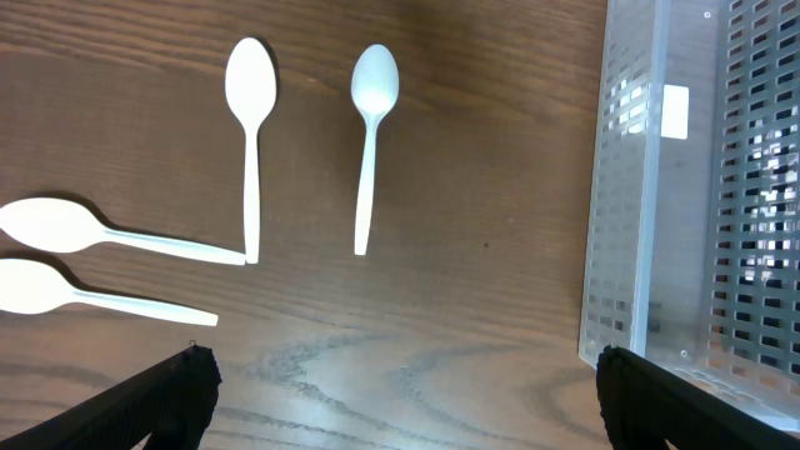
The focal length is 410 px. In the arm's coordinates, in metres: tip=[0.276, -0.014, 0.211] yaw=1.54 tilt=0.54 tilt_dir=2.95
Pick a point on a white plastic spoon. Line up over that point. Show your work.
White plastic spoon: pixel (34, 288)
Spot straight below the gripper: (375, 290)
Gap right in the picture ≈ -0.246 m
Gap up in the picture ≈ 0.001 m
Picture right, in the arm's axes = (cos(yaw), sin(yaw)) = (cos(1.54), sin(1.54)) = (0.031, 1.000)
Picture up, in the arm's axes = (-sin(yaw), cos(yaw)) = (-1.000, 0.031)
Move = gap right × picture right + gap up × picture up = -0.246 × (0.031, 1.000) + 0.001 × (-1.000, 0.031) = (-0.009, -0.246) m
Goal = tip + move = (0.276, -0.014) + (-0.009, -0.246) = (0.267, -0.260) m
Length of the move = √((-0.009)² + (-0.246)²) = 0.246 m
Lined up already (within 0.02 m)? 0.246 ≥ 0.02, so no
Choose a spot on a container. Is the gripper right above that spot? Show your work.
Container: pixel (693, 279)
Spot straight below the gripper: (375, 290)
Gap right in the picture ≈ 0.265 m
Gap up in the picture ≈ 0.009 m
Picture right, in the arm's axes = (cos(yaw), sin(yaw)) = (cos(1.54), sin(1.54)) = (0.031, 1.000)
Picture up, in the arm's axes = (-sin(yaw), cos(yaw)) = (-1.000, 0.031)
Move = gap right × picture right + gap up × picture up = 0.265 × (0.031, 1.000) + 0.009 × (-1.000, 0.031) = (-0.001, 0.265) m
Goal = tip + move = (0.276, -0.014) + (-0.001, 0.265) = (0.275, 0.251) m
Length of the move = √((-0.001)² + 0.265²) = 0.265 m
Lined up (within 0.02 m)? 0.265 ≥ 0.02, so no
